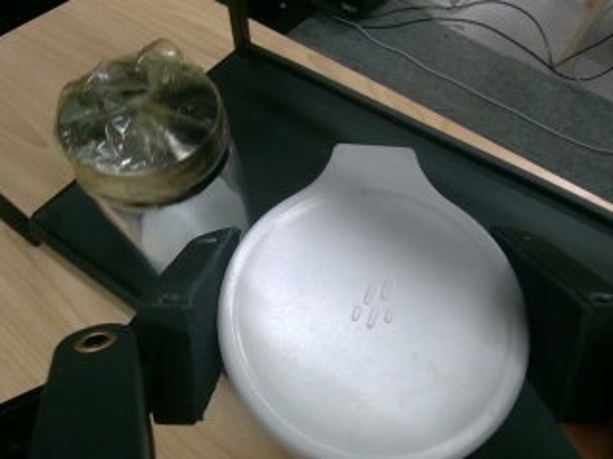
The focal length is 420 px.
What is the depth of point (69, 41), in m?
0.34
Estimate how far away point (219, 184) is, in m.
0.15
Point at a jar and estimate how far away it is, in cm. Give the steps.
Position in the image: (142, 119)
Edges: (85, 189), (227, 119)
Size in pixels = √((227 - 85)² + (189 - 119)²) = 158 px
Physical size ≈ 5.3 cm
Distance = focal length × physical size / size in pixels = 420 × 5.3 / 158 = 14.1 cm
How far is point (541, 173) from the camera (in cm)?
26.9
